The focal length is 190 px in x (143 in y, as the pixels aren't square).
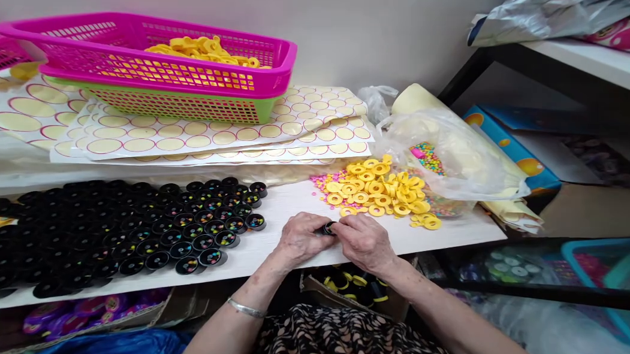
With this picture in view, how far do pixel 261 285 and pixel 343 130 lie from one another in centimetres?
39.8

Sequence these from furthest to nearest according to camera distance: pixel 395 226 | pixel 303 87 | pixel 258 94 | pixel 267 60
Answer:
pixel 303 87 → pixel 267 60 → pixel 395 226 → pixel 258 94

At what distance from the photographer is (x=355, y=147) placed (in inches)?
16.42

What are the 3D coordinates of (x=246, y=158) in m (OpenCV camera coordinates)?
(-0.128, -0.045, 0.351)

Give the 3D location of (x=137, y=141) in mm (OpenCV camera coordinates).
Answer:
(-295, -78, 306)

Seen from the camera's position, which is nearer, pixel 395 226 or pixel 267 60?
pixel 395 226

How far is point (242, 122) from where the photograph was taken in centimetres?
36.1

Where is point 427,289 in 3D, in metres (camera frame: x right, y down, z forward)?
(0.148, 0.197, 0.251)

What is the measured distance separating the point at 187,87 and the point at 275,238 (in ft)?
1.15

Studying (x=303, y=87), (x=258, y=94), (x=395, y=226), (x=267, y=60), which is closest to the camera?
(x=258, y=94)

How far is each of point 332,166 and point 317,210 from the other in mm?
137

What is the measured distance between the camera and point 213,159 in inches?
13.27

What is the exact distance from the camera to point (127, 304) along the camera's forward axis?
14.12 inches

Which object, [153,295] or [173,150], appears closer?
[173,150]

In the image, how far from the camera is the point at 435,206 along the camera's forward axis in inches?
15.48

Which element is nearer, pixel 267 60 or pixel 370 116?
pixel 267 60

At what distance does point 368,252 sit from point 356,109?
38.1 centimetres

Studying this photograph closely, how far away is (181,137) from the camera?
0.33 metres

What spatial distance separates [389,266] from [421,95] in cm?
61.0

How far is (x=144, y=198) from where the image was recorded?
1.073 ft

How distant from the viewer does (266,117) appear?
0.36 m

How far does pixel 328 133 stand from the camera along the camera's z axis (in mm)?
414

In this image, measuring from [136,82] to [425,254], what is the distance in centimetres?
111.2
